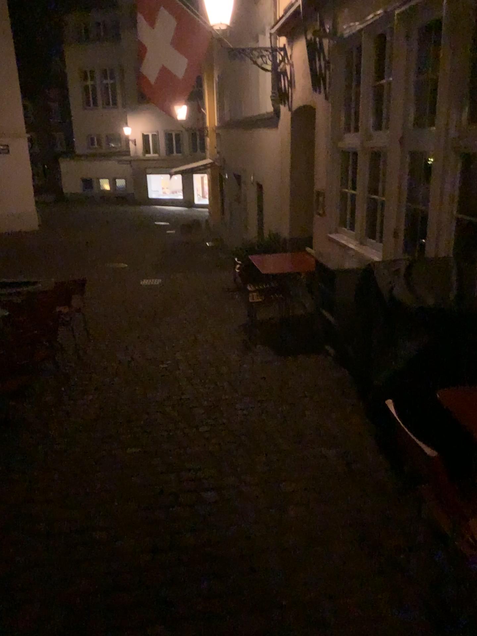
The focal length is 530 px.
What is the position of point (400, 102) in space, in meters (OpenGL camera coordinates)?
(1.30, 1.67, -4.22)

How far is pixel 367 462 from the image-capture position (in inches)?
119

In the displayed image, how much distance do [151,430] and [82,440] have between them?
46cm

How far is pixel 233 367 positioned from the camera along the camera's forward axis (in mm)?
4824

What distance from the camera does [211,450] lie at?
331 centimetres

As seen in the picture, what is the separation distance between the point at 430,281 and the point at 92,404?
2.66 metres

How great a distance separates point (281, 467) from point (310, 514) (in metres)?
0.51

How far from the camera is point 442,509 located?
1.70m

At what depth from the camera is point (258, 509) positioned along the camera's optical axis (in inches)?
104

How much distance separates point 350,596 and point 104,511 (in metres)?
1.29

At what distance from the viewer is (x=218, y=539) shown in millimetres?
2410

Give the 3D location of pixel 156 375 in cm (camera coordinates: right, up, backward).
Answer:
(-72, -57, -470)

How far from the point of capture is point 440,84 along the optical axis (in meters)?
3.53

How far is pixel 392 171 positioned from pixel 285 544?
128 inches

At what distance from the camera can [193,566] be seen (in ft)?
7.31

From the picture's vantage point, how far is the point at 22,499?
280 centimetres

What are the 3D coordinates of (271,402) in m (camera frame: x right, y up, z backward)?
(0.25, -0.69, -4.00)
